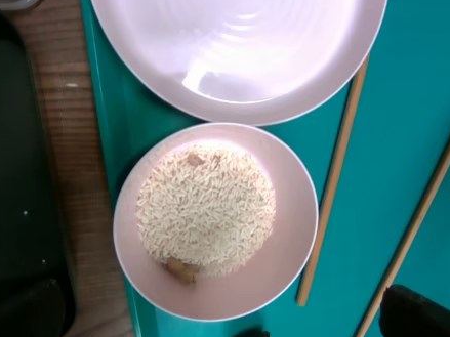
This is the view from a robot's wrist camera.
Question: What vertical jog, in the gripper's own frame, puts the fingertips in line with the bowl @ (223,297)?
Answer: You'd move 91mm down.

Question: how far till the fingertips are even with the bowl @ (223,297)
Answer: 90mm or so.

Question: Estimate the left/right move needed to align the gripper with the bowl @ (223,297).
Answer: It comes to 1mm right.

